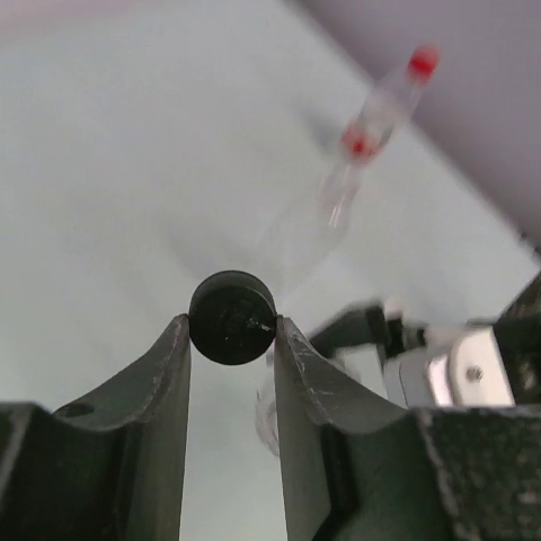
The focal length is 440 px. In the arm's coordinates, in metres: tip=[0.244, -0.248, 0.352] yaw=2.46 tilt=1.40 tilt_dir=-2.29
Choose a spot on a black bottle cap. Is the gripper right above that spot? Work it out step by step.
Black bottle cap: pixel (232, 312)
Where the gripper would land: (235, 326)
Gap right in the image ≈ -0.004 m
Gap up in the image ≈ 0.000 m
Image right, in the arm's axes = (cos(yaw), sin(yaw)) = (cos(2.46), sin(2.46)) = (-0.777, 0.630)
Image up, in the arm's axes = (-sin(yaw), cos(yaw)) = (-0.630, -0.777)
Move = gap right · image right + gap up · image up = -0.004 · (-0.777, 0.630) + 0.000 · (-0.630, -0.777) = (0.003, -0.003) m
Goal = tip + move = (0.244, -0.248) + (0.003, -0.003) = (0.247, -0.251) m
Distance to move = √(0.003² + (-0.003)²) = 0.004 m
Lined up (within 0.02 m)? 0.004 < 0.02, so yes
